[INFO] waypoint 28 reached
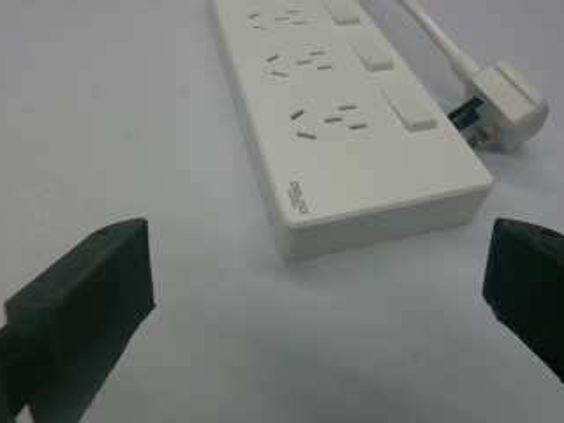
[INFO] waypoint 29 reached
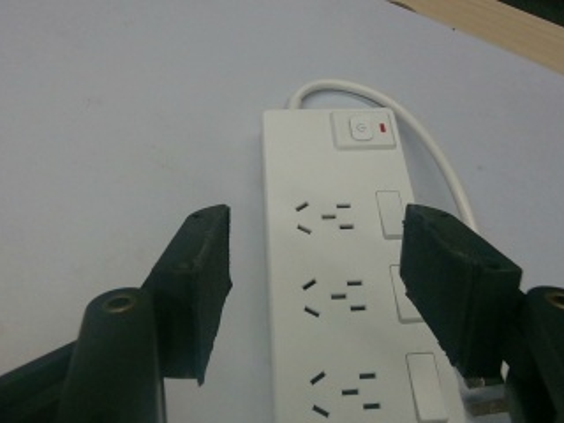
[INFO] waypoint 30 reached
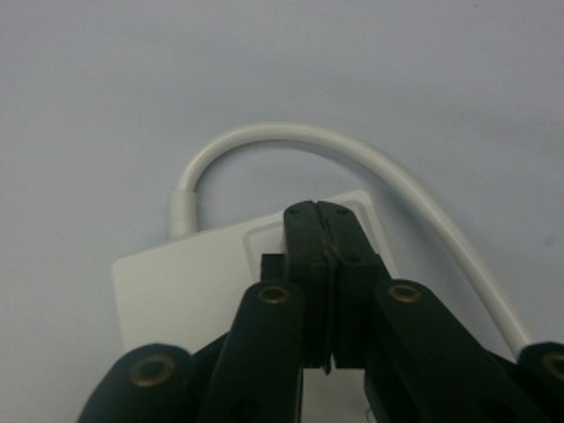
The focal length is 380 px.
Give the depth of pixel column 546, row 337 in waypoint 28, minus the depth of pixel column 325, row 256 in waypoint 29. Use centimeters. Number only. -12.3
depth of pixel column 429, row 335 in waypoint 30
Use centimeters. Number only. 6.2
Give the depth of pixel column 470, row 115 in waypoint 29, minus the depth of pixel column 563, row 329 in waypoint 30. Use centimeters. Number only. 14.8
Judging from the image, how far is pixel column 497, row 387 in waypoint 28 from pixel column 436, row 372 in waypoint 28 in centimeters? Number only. 2.1
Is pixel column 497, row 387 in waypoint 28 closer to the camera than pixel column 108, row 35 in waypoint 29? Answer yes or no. yes
